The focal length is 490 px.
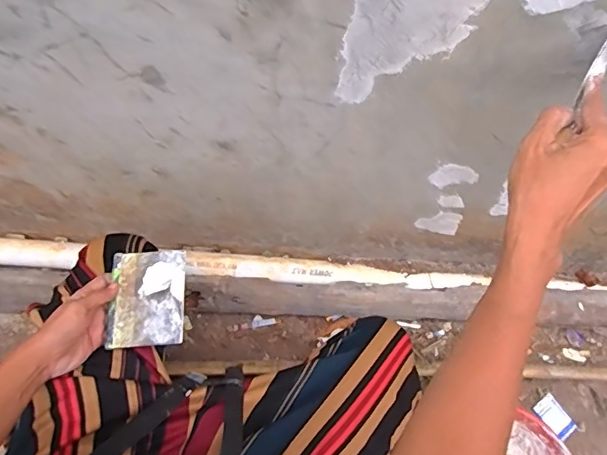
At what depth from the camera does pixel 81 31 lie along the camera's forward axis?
1.458ft

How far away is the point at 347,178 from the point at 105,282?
32.7cm

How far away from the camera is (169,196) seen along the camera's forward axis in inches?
27.75

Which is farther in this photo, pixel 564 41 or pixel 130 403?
pixel 130 403

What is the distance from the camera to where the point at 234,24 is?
42.5 cm

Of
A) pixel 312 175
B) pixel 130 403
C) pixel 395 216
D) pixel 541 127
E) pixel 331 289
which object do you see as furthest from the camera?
pixel 331 289

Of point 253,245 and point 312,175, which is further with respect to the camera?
point 253,245

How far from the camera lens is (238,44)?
17.45 inches

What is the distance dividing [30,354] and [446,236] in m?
0.58

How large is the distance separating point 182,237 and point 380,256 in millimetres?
338

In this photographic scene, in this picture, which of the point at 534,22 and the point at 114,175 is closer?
the point at 534,22

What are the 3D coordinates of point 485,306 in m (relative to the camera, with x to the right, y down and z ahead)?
(0.136, 0.059, 0.367)

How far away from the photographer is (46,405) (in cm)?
53.9

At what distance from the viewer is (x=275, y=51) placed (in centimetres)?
45.0

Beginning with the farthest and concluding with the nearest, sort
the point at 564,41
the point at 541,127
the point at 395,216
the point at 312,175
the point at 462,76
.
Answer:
the point at 395,216 > the point at 312,175 > the point at 462,76 > the point at 564,41 > the point at 541,127

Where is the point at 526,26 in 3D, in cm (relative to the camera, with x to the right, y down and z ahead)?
(18.5, -16.7, 40.7)

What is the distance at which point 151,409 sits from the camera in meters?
0.53

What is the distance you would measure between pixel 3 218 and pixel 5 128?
0.930ft

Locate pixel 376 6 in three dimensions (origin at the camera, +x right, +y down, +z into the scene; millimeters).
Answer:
(60, -180, 400)

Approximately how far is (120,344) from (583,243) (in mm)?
679

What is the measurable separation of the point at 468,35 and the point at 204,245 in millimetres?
569

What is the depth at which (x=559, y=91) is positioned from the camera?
478mm

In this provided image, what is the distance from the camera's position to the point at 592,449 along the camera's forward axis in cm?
80.4
